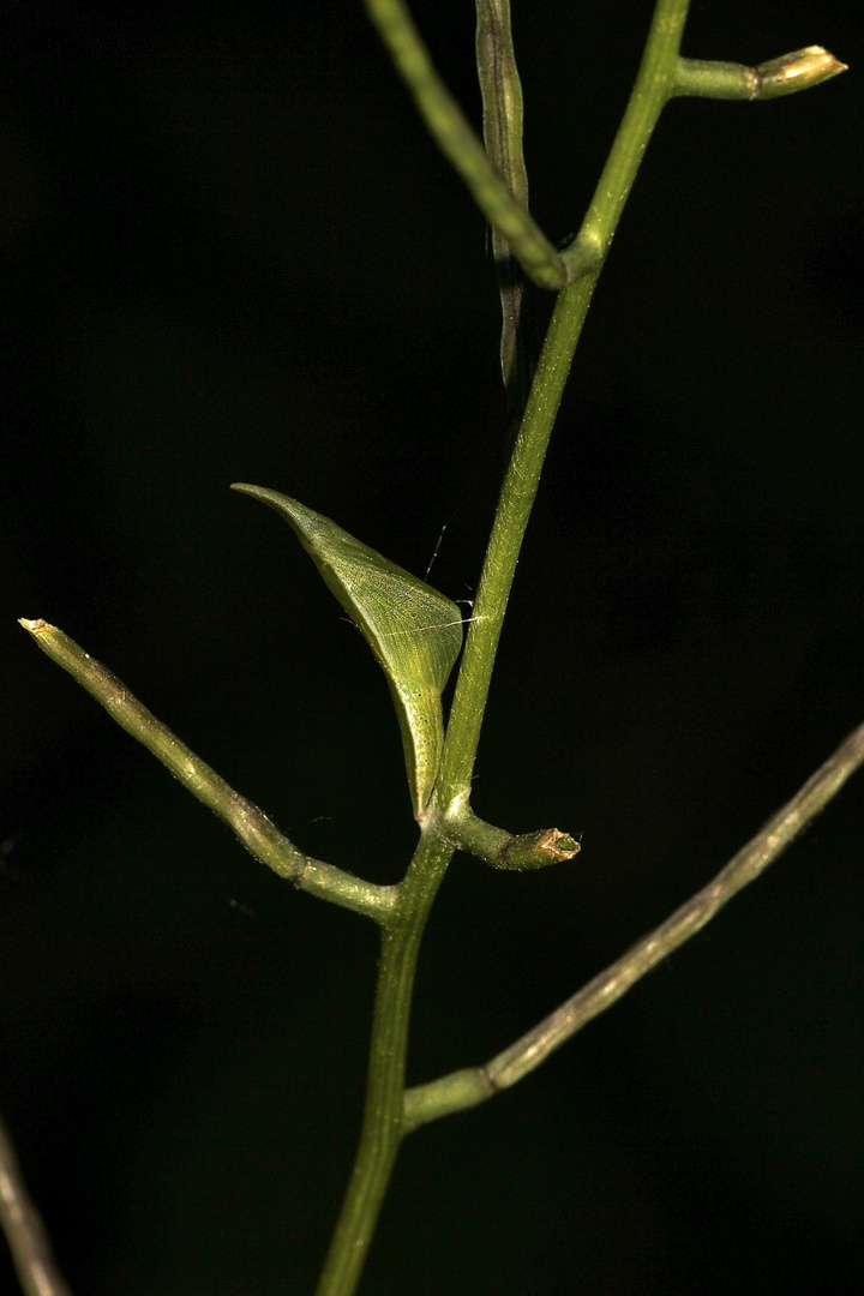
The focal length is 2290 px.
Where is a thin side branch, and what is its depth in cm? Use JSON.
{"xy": [213, 786], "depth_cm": 13.5}
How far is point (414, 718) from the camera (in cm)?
13.7
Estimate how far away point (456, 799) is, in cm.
13.8
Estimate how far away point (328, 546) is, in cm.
13.5
